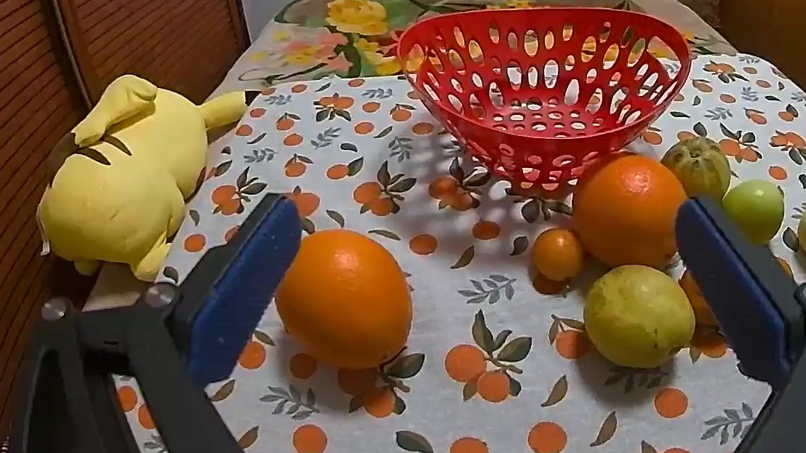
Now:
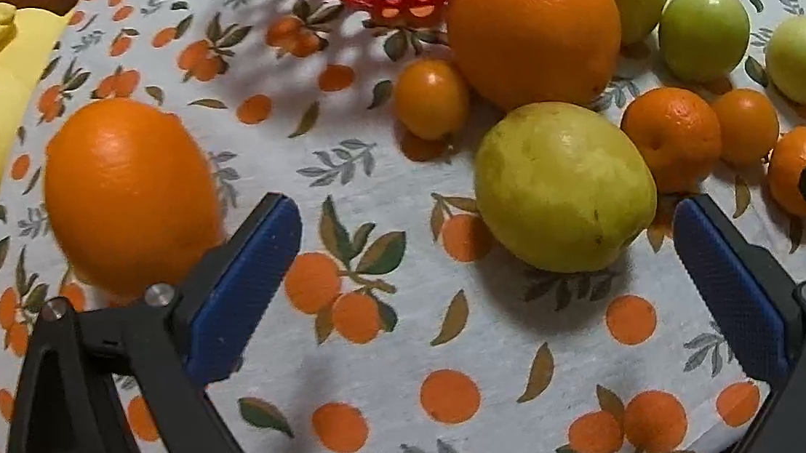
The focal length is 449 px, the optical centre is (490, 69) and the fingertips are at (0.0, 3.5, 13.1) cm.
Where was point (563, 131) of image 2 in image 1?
[643, 283]
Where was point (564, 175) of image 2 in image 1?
[640, 308]
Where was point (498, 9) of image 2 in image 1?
[610, 204]
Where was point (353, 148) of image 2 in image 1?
[498, 281]
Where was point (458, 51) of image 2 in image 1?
[578, 223]
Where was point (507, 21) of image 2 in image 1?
[615, 212]
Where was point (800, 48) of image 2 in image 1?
out of view
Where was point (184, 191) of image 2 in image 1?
[399, 297]
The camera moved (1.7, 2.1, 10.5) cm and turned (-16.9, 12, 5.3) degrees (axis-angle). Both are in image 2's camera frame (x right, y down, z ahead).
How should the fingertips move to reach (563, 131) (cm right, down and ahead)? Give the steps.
Same point in image 1: (643, 283)
Lens distortion: too large to triangulate
Depth ~ 14.2 cm
Right of the camera = (x - centre x) * depth / focal length = (563 - 490) * 14.2 / 449 = 2.3 cm
Down from the camera = (y - centre y) * depth / focal length = (131 - 69) * 14.2 / 449 = 2.0 cm
Offset = (right, down, depth) - fingertips = (2.3, 2.0, 14.2) - (0.0, 3.5, 13.1) = (2.3, -1.5, 1.1) cm
Is that point where the fingertips would close? maybe
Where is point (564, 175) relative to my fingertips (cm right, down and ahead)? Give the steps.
Same point in image 1: (640, 308)
Lens distortion: too large to triangulate
Depth ~ 13.1 cm
Right of the camera = (x - centre x) * depth / focal length = (564 - 490) * 13.1 / 449 = 2.2 cm
Down from the camera = (y - centre y) * depth / focal length = (175 - 69) * 13.1 / 449 = 3.1 cm
Offset = (right, down, depth) - fingertips = (2.2, 3.1, 13.1) - (0.0, 3.5, 13.1) = (2.2, -0.4, 0.0) cm
Is that point where the fingertips would close? maybe
